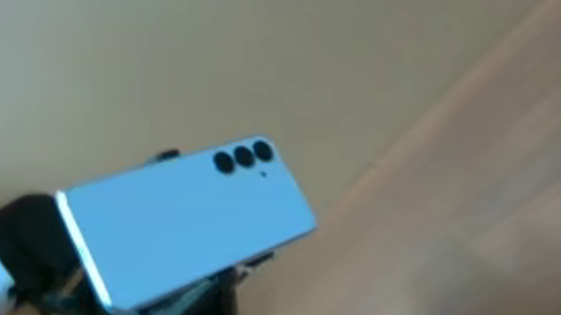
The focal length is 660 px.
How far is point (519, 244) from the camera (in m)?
0.440
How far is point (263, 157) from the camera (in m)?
0.402
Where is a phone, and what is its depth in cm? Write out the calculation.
Pixel: (185, 216)
Edge pixels: (164, 162), (213, 273)
Size in the image = sqrt((213 - 164)^2 + (273 - 162)^2) = 121 px
True size ≈ 6.7 cm
Depth = focal length * true size / size in the image = 660 * 6.7 / 121 = 36.5 cm
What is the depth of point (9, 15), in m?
0.819
